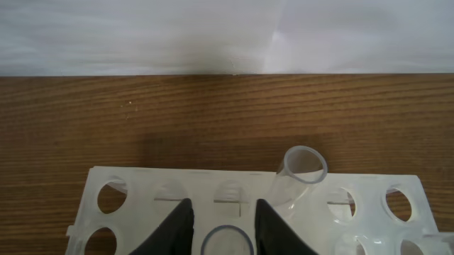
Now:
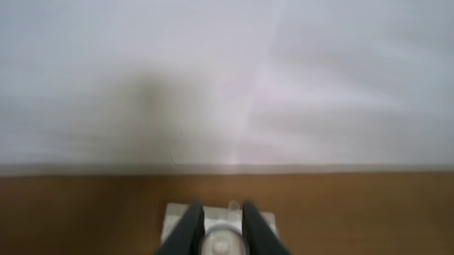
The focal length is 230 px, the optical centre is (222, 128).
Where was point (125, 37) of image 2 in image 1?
out of view
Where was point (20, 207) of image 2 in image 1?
out of view
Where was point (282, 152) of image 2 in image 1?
[379, 39]
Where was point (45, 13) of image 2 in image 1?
out of view
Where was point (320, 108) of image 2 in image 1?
out of view
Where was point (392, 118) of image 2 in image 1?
out of view
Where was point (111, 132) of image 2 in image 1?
out of view
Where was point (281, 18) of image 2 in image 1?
out of view
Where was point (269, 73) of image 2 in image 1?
out of view
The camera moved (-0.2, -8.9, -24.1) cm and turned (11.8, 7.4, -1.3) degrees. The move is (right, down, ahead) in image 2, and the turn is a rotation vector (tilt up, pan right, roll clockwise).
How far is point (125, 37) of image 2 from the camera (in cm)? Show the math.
In image 1: out of view, so can't triangulate
Depth: about 27.1 cm
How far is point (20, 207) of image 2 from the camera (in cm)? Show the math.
In image 1: out of view, so can't triangulate
Depth: about 41.1 cm
